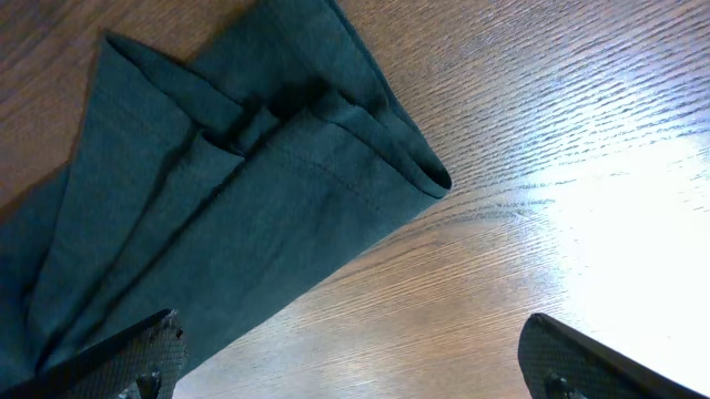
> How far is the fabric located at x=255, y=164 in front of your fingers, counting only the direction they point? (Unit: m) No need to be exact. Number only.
0.10
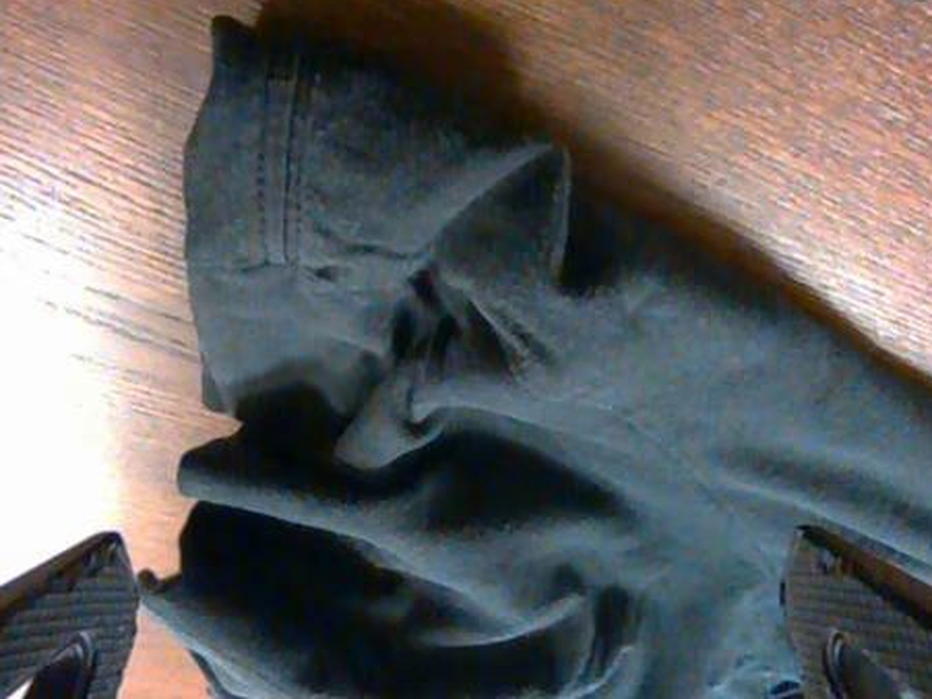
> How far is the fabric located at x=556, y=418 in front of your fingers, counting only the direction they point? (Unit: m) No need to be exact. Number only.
0.08
